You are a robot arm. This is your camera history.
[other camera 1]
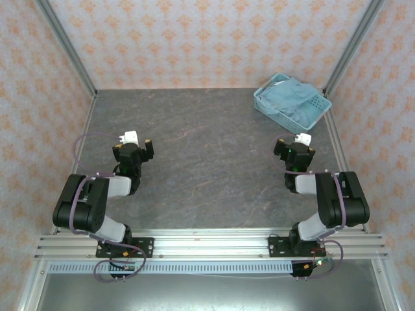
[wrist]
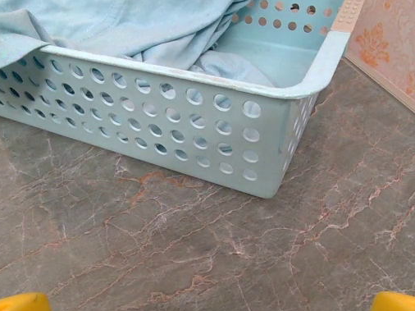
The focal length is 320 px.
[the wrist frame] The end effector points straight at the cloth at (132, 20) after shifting 6.6 centimetres to the left and 8.1 centimetres up.
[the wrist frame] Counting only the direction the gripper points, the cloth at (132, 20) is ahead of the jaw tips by 24.2 centimetres.
